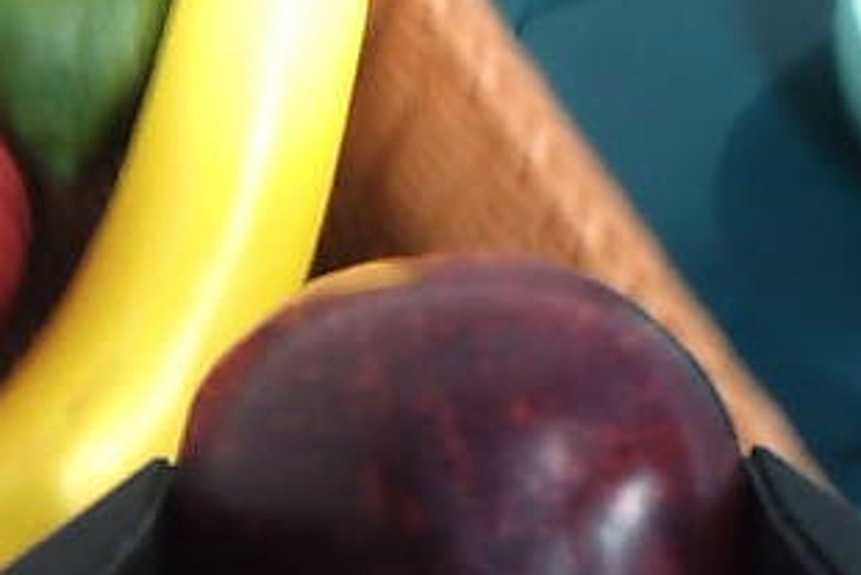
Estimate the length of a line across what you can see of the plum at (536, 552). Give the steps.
True size ≈ 4.9 cm
Edge pixels: (177, 559), (746, 548)
Size in pixels = sqrt((746 - 177)^2 + (559 - 548)^2) = 569 px
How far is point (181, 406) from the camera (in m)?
0.237
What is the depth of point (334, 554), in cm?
9.8
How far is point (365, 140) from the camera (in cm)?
29.7
